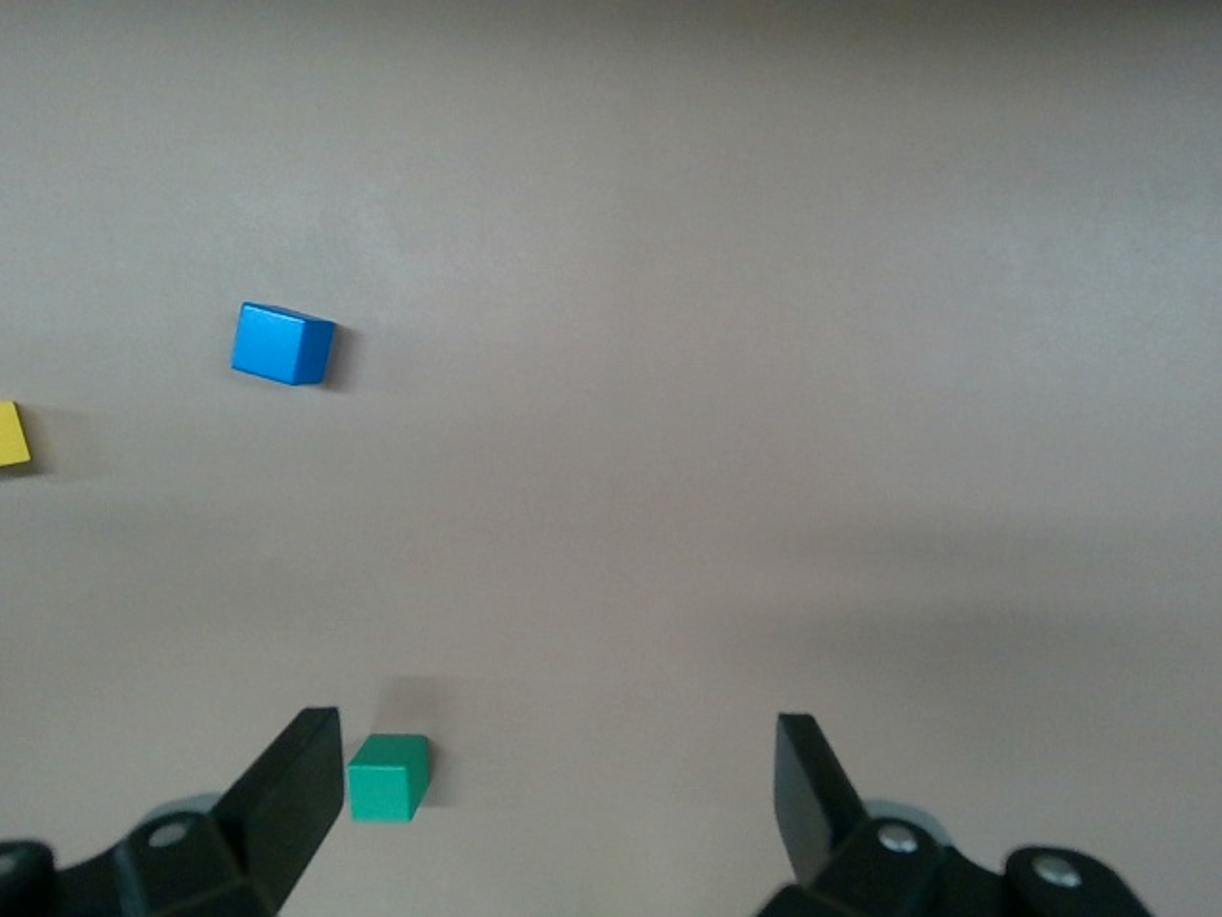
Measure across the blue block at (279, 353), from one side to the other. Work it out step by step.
Physical span ≈ 5.0 cm
Opposite edges: (274, 378), (290, 311)
Span in the image = sqrt((290 - 274)^2 + (378 - 311)^2) = 69 px
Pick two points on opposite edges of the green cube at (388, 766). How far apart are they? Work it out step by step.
Physical span ≈ 6.6 cm
Opposite edges: (388, 734), (388, 820)
Span in the image = 820 - 734 = 86 px
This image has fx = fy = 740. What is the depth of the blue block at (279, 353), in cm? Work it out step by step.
Distance = focal length * physical span / span in the image = 740 * 5.0 / 69 = 53.6 cm
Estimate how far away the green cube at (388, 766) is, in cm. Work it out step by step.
Distance = focal length * physical span / span in the image = 740 * 6.6 / 86 = 56.8 cm
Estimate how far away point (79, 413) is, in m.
0.598
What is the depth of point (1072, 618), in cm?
58.5
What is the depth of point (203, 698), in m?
0.629
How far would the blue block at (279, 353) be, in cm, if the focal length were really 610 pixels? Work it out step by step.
Distance = focal length * physical span / span in the image = 610 * 5.0 / 69 = 44.2 cm
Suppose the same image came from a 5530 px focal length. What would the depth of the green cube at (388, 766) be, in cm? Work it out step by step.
Distance = focal length * physical span / span in the image = 5530 * 6.6 / 86 = 424.4 cm
